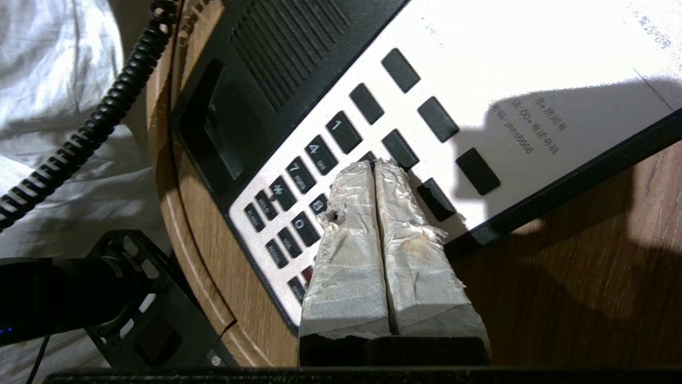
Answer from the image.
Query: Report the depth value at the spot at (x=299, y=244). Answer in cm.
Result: Approximately 16.3cm
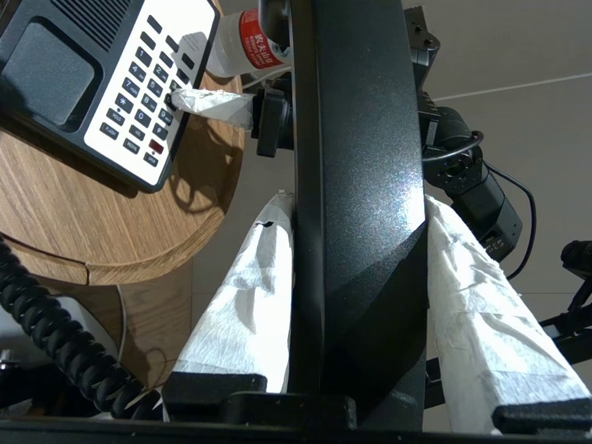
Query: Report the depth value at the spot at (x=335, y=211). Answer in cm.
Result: Approximately 9.6cm
